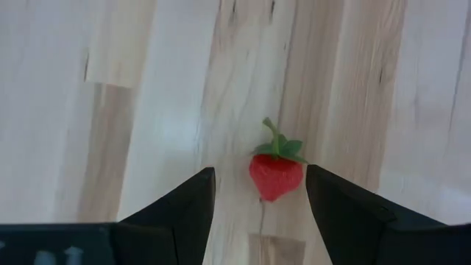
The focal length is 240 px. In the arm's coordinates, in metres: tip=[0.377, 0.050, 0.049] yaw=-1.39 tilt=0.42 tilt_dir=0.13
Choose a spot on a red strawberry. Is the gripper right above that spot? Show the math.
Red strawberry: at (275, 168)
Where the gripper would land: (253, 170)
Error right in the image ≈ 0.013 m
Error up in the image ≈ 0.002 m
Image right, in the arm's axes = (cos(yaw), sin(yaw)) = (cos(-1.39), sin(-1.39)) = (0.180, -0.984)
Image up, in the arm's axes = (-sin(yaw), cos(yaw)) = (0.984, 0.180)
Move = error right × image right + error up × image up = 0.013 × (0.180, -0.984) + 0.002 × (0.984, 0.180) = (0.004, -0.012) m
Goal = tip + move = (0.377, 0.050) + (0.004, -0.012) = (0.381, 0.038) m
Length of the move = √(0.004² + (-0.012)²) = 0.013 m
Lined up (within 0.02 m)? 0.013 < 0.02, so yes
